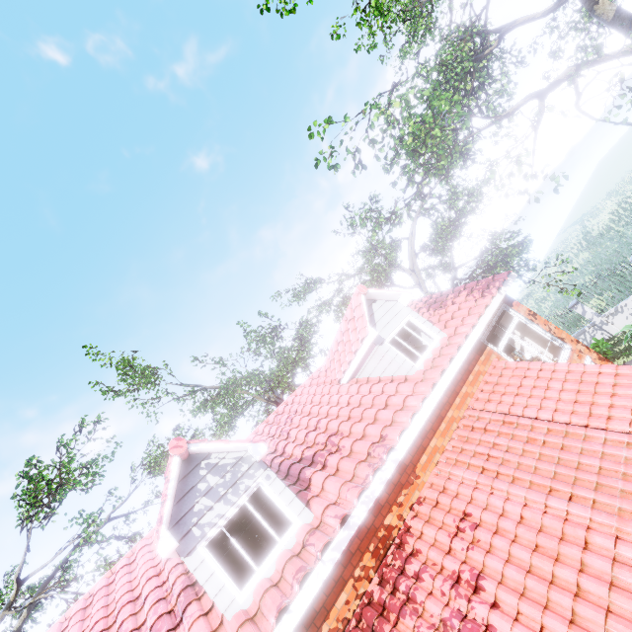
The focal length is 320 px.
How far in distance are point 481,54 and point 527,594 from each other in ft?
48.2

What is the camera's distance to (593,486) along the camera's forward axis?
5.25 meters

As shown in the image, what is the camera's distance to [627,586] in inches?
161

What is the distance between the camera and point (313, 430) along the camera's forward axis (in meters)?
8.77

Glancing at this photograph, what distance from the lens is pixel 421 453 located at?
6.98 metres

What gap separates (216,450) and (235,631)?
260cm

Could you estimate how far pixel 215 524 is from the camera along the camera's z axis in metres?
5.52

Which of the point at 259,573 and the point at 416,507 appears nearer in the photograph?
the point at 259,573

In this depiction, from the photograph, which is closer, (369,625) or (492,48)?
(369,625)

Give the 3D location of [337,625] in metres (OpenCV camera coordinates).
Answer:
(0.34, 4.95, 5.05)

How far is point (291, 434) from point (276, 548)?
12.3 ft

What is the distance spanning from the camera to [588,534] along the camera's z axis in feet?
15.4

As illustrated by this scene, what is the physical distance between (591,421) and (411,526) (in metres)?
4.06

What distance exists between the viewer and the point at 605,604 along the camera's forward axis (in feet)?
13.2

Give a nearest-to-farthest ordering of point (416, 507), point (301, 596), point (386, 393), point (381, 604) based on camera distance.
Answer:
point (301, 596)
point (381, 604)
point (416, 507)
point (386, 393)

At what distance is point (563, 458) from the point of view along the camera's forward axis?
5797 millimetres

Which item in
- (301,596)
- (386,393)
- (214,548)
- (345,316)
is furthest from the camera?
(345,316)

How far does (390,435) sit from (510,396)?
3.30m

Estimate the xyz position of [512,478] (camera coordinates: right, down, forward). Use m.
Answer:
(3.70, 3.07, 5.96)

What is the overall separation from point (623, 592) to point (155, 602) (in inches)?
300

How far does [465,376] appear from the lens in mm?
8477

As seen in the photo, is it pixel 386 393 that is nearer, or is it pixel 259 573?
pixel 259 573

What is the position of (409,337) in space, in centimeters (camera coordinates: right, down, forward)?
(273, 62, 926)
